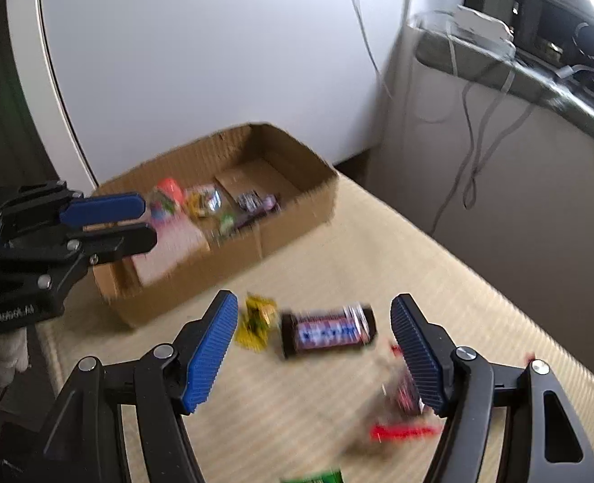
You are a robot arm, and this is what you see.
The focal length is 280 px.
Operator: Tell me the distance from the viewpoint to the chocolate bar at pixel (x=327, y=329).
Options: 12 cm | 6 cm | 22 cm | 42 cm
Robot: 22 cm
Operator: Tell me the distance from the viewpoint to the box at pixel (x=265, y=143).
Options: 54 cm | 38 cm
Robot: 38 cm
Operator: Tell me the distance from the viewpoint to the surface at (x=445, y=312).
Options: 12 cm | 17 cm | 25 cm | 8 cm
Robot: 25 cm
